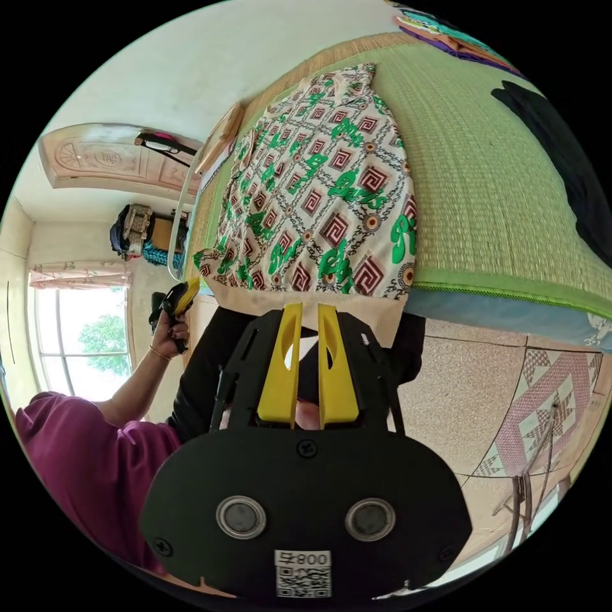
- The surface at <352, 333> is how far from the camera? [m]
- around 0.09 m
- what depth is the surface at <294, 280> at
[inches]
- around 11 in
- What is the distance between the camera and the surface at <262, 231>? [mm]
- around 339 mm
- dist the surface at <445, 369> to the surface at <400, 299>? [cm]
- around 61 cm
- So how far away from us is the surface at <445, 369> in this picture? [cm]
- around 53 cm
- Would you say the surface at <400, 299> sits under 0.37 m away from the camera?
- yes
